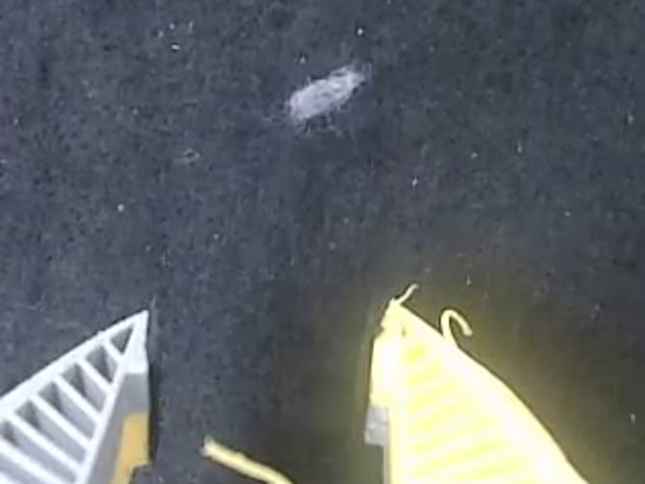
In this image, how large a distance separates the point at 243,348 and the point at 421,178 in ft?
0.131

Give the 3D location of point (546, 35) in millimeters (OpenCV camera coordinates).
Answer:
(36, -34, 154)

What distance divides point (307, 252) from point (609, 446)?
0.054m

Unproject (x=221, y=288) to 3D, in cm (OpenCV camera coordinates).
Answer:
(-1.7, 0.8, 15.3)

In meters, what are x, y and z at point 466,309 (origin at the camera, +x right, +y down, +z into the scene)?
(0.022, 0.010, 0.148)

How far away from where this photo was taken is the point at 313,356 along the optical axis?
15.0 centimetres

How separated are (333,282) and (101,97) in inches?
2.09

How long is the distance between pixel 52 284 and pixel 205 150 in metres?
0.035

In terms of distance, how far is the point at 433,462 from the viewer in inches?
4.02

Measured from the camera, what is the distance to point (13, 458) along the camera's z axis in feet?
0.318

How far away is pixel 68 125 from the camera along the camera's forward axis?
0.529 feet

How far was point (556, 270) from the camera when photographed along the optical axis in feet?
0.485

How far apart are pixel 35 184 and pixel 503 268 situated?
0.081 m

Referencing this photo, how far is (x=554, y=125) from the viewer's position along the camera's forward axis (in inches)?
5.98

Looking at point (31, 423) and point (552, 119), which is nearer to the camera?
point (31, 423)

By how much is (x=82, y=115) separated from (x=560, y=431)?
0.094m

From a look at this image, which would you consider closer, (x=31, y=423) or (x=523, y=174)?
(x=31, y=423)

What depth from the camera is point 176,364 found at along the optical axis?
0.152m

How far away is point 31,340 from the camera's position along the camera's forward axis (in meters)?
0.155

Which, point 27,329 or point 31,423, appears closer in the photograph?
point 31,423

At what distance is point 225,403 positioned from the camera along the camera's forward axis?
5.90 inches
